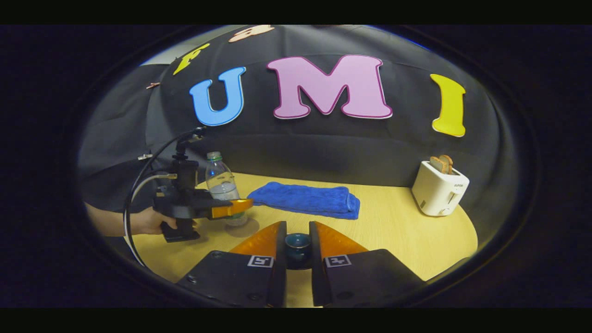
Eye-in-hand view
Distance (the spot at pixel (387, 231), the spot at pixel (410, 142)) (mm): 329
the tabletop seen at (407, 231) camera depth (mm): 288
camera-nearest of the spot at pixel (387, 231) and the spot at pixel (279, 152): spot at pixel (387, 231)
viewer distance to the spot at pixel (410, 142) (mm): 379
